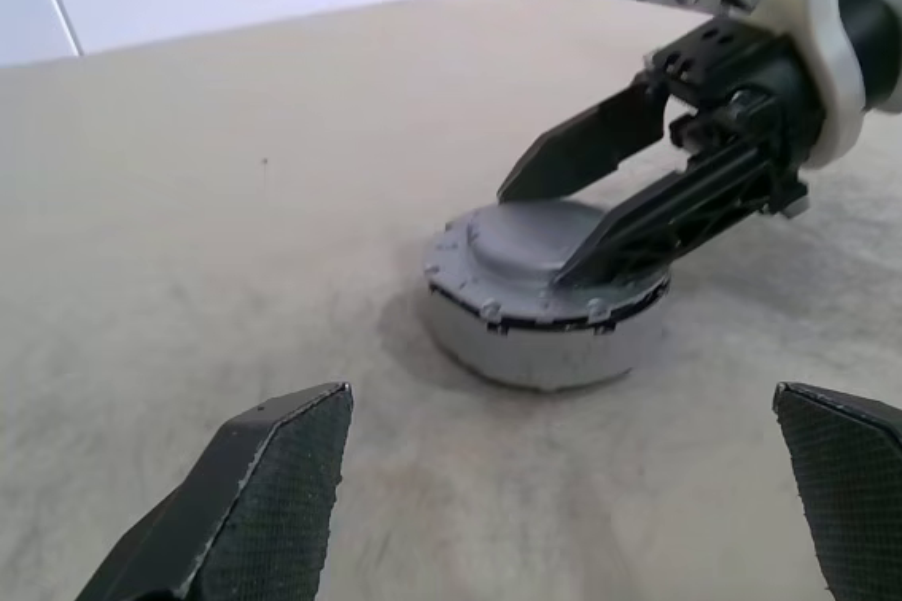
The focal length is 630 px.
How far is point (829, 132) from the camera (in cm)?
18.9
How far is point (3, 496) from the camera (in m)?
0.186
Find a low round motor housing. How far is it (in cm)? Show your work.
Position in the image: (525, 331)
Endpoints: (430, 295), (664, 295)
Apparent size = 664 − 430 = 234 px
Physical size ≈ 7.9 cm
Depth = focal length × physical size / apparent size = 630 × 7.9 / 234 = 21.3 cm
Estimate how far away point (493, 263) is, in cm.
21.1
